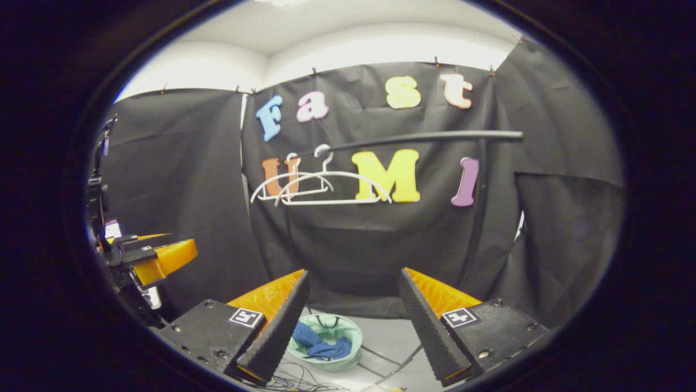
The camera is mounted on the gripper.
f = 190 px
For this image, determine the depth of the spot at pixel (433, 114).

approximately 81.6 centimeters

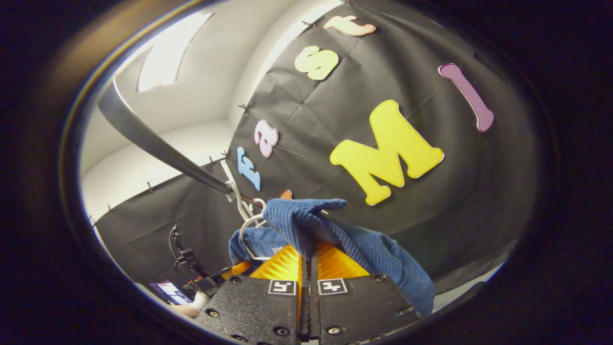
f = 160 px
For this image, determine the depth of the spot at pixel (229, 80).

approximately 143.8 centimeters

